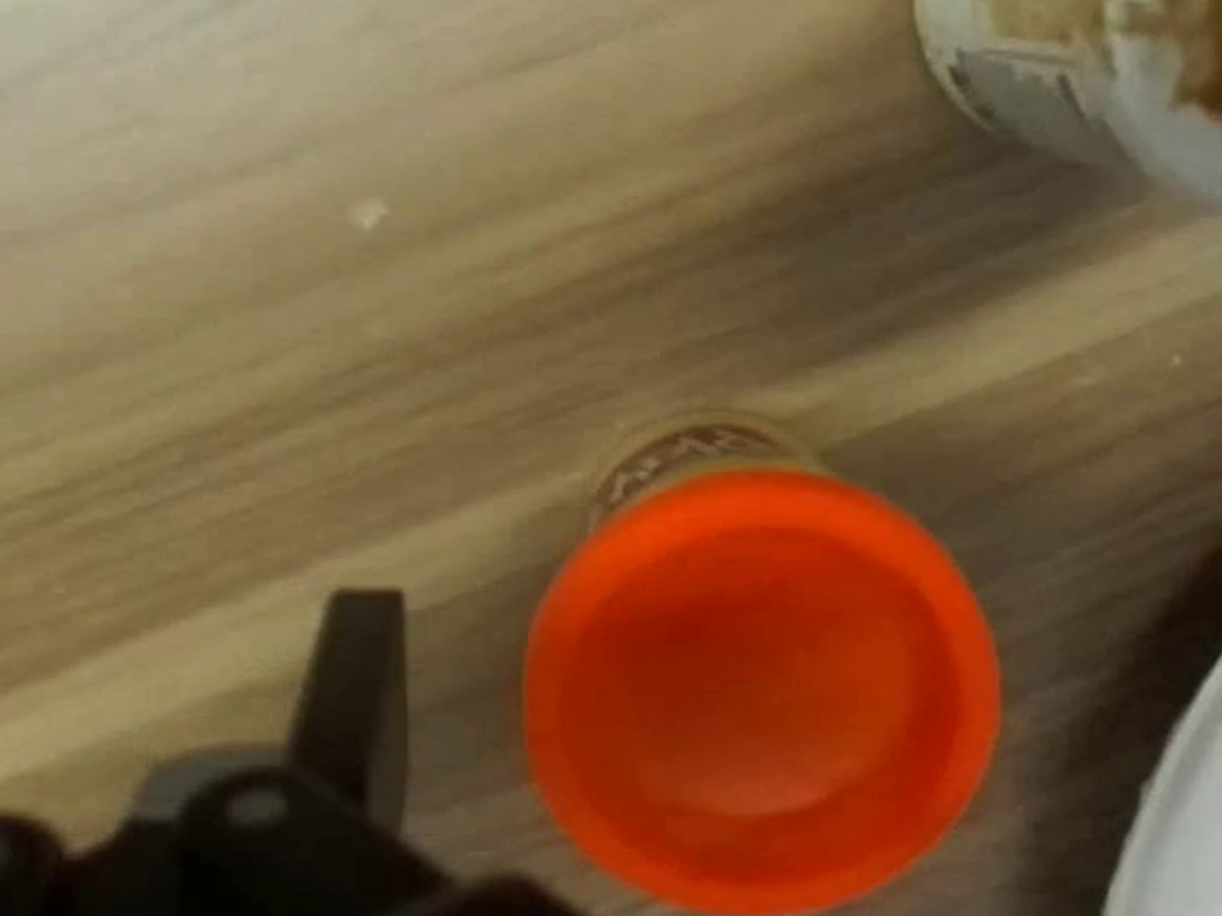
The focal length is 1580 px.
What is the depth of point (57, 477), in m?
0.22
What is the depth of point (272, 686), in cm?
22.9
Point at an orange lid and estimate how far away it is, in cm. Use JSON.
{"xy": [761, 660], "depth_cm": 17.1}
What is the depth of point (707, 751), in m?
0.17
